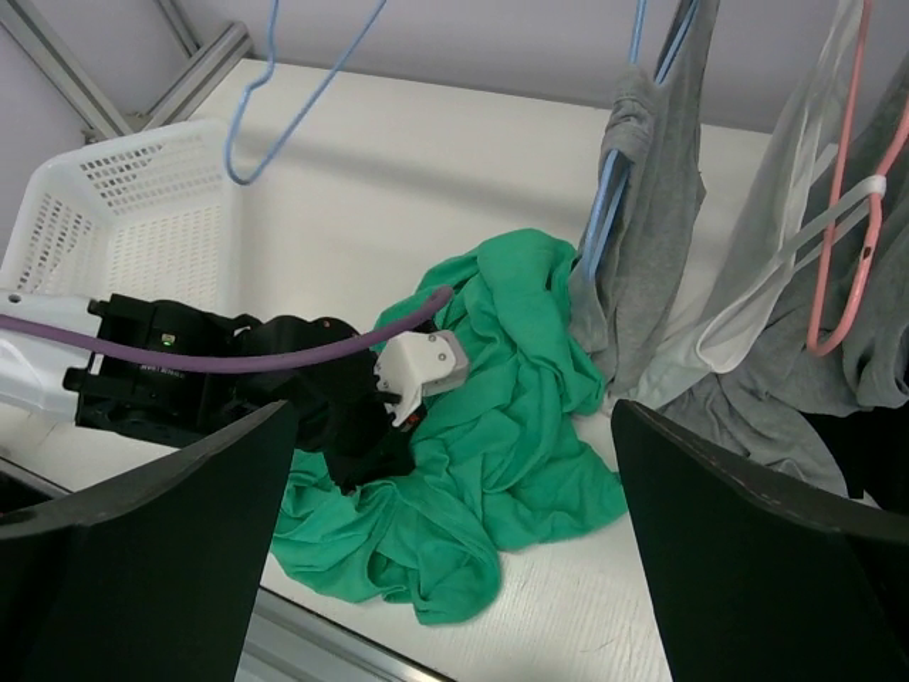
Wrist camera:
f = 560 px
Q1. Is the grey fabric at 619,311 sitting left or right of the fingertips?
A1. Right.

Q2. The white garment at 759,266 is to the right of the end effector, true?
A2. Yes.

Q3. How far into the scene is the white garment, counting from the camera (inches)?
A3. About 14.6 in.

